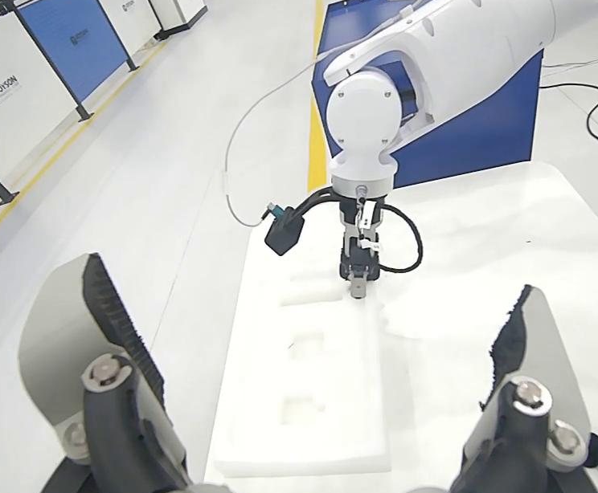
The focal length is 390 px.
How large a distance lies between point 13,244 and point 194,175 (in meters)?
1.27

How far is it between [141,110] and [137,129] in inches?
18.24

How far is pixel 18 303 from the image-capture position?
6.502 feet

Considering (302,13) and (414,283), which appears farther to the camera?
(302,13)

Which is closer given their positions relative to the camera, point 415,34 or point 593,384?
point 415,34

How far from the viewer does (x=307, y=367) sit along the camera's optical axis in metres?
0.50

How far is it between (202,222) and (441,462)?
179.7cm

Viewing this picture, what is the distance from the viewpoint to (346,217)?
1.538ft

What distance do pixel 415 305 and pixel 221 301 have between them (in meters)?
1.12

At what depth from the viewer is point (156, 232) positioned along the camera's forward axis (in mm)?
2089

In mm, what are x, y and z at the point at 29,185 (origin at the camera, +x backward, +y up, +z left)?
(-3241, 509, 2229)

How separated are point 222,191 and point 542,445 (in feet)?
7.25

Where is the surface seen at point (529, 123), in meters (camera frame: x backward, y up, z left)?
(-0.730, 0.242, -0.450)

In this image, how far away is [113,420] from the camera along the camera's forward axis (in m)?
0.08

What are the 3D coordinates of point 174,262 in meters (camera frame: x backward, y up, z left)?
(-1.849, -0.075, 0.587)

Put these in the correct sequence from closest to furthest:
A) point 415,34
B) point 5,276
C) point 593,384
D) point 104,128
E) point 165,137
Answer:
1. point 415,34
2. point 593,384
3. point 5,276
4. point 165,137
5. point 104,128

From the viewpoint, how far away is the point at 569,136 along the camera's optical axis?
5.690 feet

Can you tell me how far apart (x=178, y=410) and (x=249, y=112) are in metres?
2.24

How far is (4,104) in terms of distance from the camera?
3286 mm

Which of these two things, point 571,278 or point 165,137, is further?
point 165,137

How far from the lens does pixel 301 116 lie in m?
2.60

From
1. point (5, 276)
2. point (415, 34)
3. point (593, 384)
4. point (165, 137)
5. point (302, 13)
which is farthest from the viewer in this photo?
point (302, 13)

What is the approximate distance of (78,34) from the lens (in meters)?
4.24
